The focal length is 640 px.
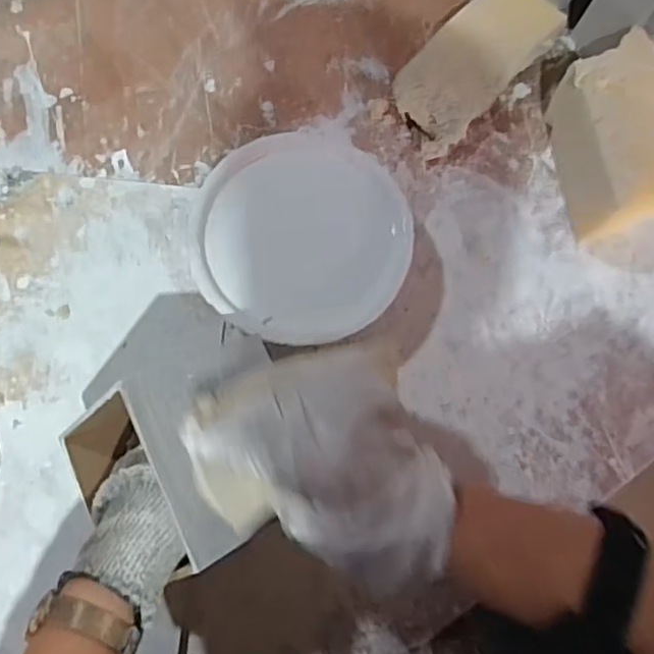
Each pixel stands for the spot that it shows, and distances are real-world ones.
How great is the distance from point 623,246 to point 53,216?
50.2 cm

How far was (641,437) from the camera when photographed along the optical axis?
545 mm

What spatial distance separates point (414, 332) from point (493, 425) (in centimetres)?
9.6

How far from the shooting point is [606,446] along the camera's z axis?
0.544m

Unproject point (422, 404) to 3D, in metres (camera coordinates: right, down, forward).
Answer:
(0.076, 0.060, 0.540)

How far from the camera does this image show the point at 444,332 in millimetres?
554

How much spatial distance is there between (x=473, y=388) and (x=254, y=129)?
11.78 inches

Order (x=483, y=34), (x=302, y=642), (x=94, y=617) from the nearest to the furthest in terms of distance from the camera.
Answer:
(x=94, y=617), (x=302, y=642), (x=483, y=34)

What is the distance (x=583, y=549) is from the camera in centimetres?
33.6

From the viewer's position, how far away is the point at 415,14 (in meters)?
0.616

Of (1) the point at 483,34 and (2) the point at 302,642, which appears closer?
(2) the point at 302,642

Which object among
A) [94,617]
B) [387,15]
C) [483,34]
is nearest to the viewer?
[94,617]

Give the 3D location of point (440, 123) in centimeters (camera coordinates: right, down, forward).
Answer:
(10.4, -18.8, 57.4)

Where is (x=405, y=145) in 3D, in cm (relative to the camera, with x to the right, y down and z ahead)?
(7.3, -17.2, 58.6)

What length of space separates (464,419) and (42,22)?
0.533 m

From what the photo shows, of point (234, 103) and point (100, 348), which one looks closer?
point (100, 348)

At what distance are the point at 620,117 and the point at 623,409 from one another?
236 mm

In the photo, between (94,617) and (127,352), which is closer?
(94,617)

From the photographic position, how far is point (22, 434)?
1.645ft

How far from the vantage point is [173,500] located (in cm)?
36.6

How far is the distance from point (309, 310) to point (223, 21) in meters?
0.312

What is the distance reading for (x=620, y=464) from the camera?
0.541 metres

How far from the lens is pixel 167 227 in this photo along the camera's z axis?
21.49 inches
